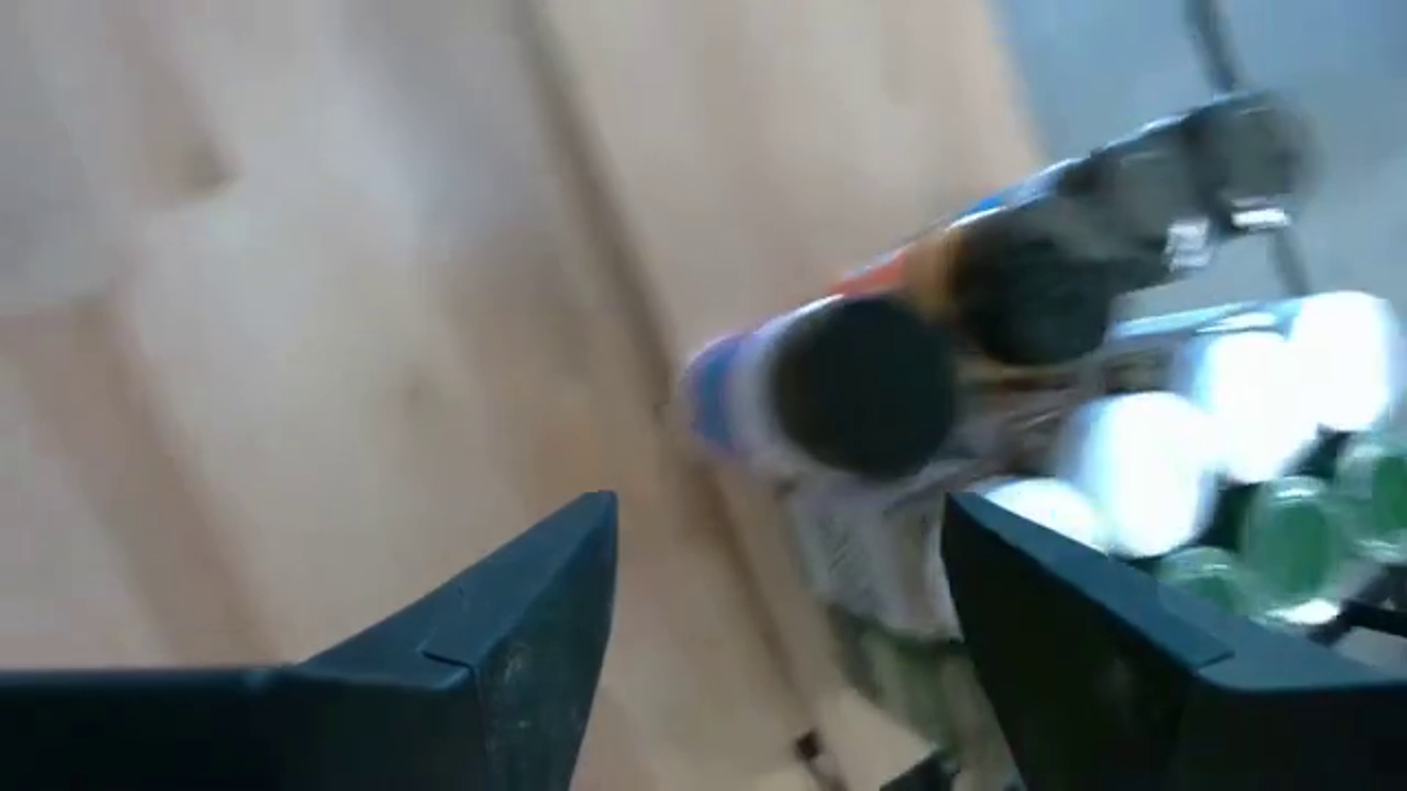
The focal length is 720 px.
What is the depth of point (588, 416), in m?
0.293
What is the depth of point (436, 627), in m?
0.065
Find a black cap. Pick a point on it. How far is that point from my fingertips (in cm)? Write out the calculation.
Where the fingertips would meet: pixel (786, 521), depth: about 10.9 cm
Black cap: pixel (867, 365), depth: about 16.1 cm
Forward = object depth - fingertip depth = 16.1 - 10.9 = 5.2 cm
Right of the fingertips: about 2.3 cm
Down from the fingertips: about -2.6 cm
Total distance = sqrt(forward^2 + right^2 + down^2) = sqrt(5.2^2 + 2.3^2 + (-2.6)^2) = 6.3 cm
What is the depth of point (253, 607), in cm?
25.1
